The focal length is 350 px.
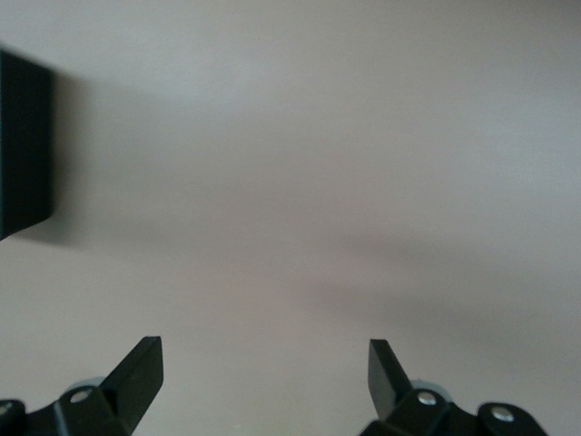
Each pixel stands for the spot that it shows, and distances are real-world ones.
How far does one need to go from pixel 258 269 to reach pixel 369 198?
193 millimetres

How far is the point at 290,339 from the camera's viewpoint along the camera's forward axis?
1.789ft

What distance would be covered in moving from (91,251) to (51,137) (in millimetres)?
173

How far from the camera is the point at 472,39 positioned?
44.8 cm

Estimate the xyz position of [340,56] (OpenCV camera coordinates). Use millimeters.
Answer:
(63, -214, 460)

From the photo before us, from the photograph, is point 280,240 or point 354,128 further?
point 280,240

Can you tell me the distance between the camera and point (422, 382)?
547 millimetres

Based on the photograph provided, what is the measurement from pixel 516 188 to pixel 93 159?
60.0 centimetres

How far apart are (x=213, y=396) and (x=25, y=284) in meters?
0.348

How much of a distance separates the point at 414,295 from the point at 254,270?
24.1 cm

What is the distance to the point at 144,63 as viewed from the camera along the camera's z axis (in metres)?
0.475

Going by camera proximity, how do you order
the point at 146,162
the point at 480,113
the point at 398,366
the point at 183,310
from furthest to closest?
the point at 183,310 > the point at 146,162 > the point at 480,113 > the point at 398,366

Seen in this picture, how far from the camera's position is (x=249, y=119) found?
483mm

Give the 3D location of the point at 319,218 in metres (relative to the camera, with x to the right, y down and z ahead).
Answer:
(0.038, -0.001, 0.505)

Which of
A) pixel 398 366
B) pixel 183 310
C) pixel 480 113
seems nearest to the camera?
pixel 398 366

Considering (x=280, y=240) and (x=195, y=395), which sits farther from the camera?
(x=195, y=395)

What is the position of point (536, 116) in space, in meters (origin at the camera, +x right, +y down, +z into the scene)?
(0.323, -0.136, 0.462)

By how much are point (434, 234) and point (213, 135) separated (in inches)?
13.47

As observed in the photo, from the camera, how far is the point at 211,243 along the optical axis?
0.521 metres

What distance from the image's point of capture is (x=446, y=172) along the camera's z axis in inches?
19.00

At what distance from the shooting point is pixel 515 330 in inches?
20.60

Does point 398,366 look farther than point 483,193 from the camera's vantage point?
No

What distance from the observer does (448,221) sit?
19.53 inches
